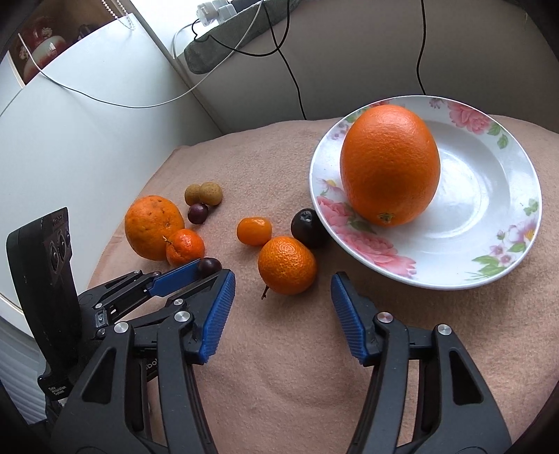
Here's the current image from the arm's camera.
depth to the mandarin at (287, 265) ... 11.8cm
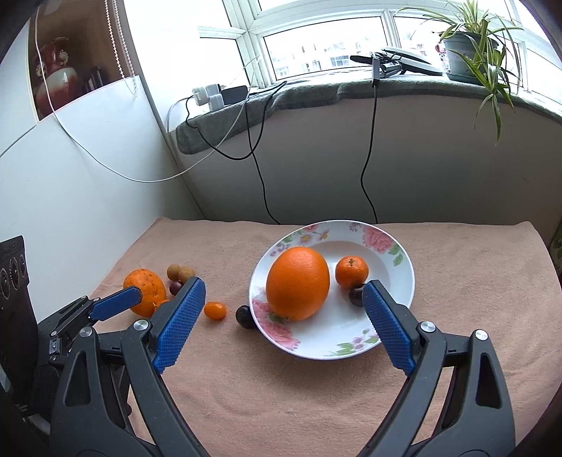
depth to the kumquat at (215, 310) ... 23.7cm
